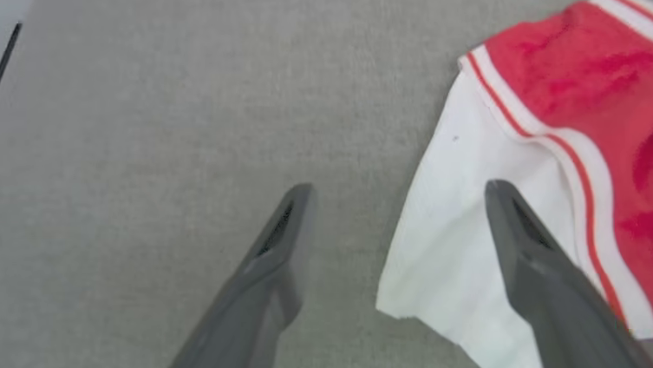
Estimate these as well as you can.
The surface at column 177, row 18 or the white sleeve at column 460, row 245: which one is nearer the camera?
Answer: The closer one is the white sleeve at column 460, row 245.
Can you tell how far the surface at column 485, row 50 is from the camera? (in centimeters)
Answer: Around 21.1cm.
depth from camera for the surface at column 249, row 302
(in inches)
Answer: 3.1in.
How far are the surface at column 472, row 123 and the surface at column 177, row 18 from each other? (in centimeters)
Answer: About 20.4cm, straight-line.
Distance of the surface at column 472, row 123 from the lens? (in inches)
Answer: The depth is 8.0in.
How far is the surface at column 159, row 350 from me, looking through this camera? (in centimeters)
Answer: The camera is 22.4cm from the surface at column 159, row 350.
